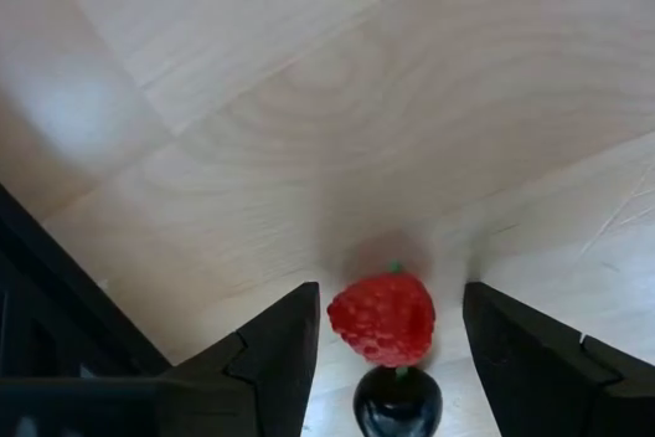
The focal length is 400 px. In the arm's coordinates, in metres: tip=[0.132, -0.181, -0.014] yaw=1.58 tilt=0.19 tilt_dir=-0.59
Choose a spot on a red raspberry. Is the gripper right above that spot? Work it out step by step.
Red raspberry: at (382, 318)
Spot straight below the gripper: (383, 297)
Gap right in the picture ≈ 0.000 m
Gap up in the picture ≈ 0.001 m
Picture right, in the arm's axes = (cos(yaw), sin(yaw)) = (cos(1.58), sin(1.58)) = (-0.009, 1.000)
Picture up, in the arm's axes = (-sin(yaw), cos(yaw)) = (-1.000, -0.009)
Move = gap right × picture right + gap up × picture up = 0.000 × (-0.009, 1.000) + 0.001 × (-1.000, -0.009) = (-0.001, 0.000) m
New position = tip + move = (0.132, -0.181) + (-0.001, 0.000) = (0.131, -0.181) m
Distance to move = √((-0.001)² + 0.000²) = 0.001 m
Lined up (within 0.02 m)? 0.001 < 0.02, so yes
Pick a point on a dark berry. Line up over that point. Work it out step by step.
Dark berry: at (397, 406)
Spot straight below the gripper: (383, 297)
Gap right in the picture ≈ 0.006 m
Gap up in the picture ≈ -0.031 m
Picture right, in the arm's axes = (cos(yaw), sin(yaw)) = (cos(1.58), sin(1.58)) = (-0.009, 1.000)
Picture up, in the arm's axes = (-sin(yaw), cos(yaw)) = (-1.000, -0.009)
Move = gap right × picture right + gap up × picture up = 0.006 × (-0.009, 1.000) + (-0.031) × (-1.000, -0.009) = (0.031, 0.006) m
New position = tip + move = (0.132, -0.181) + (0.031, 0.006) = (0.163, -0.175) m
Distance to move = √(0.031² + 0.006²) = 0.032 m
Already lined up (within 0.02 m)? 0.032 ≥ 0.02, so no
